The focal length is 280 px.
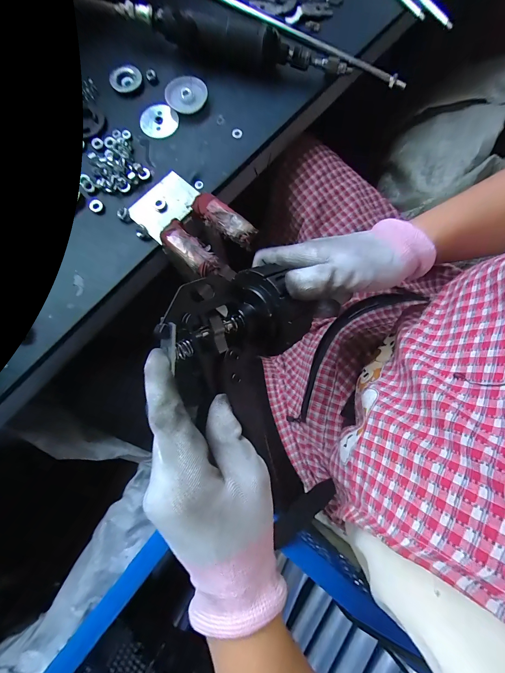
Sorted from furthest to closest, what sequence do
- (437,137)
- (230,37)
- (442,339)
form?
1. (437,137)
2. (230,37)
3. (442,339)

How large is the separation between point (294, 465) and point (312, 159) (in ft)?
1.359

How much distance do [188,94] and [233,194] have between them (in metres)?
0.121

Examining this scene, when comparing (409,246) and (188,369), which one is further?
(409,246)

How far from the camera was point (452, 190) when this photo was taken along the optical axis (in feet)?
1.376

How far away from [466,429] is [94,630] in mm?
442

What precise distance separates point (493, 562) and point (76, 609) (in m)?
0.513

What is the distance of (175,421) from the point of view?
0.153 m

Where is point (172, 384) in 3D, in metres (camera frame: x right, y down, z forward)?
(-0.046, 0.028, 0.162)

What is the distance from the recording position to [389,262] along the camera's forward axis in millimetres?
197

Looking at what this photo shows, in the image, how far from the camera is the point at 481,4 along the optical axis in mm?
421

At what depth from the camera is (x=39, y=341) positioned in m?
0.292

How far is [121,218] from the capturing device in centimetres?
31.5

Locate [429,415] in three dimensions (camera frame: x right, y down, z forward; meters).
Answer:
(0.104, 0.047, 0.166)

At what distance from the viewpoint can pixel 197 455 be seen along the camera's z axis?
15.2 centimetres

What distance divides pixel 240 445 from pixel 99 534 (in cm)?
37.5

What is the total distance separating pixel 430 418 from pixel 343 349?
0.153m

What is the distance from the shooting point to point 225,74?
14.18 inches

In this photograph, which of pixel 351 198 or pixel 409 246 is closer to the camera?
pixel 409 246

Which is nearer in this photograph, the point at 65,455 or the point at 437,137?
the point at 65,455

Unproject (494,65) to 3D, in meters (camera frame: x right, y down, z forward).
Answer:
(0.428, -0.479, 0.496)

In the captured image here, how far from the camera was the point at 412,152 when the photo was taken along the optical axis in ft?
1.555

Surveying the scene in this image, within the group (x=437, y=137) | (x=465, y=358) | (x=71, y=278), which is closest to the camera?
(x=465, y=358)
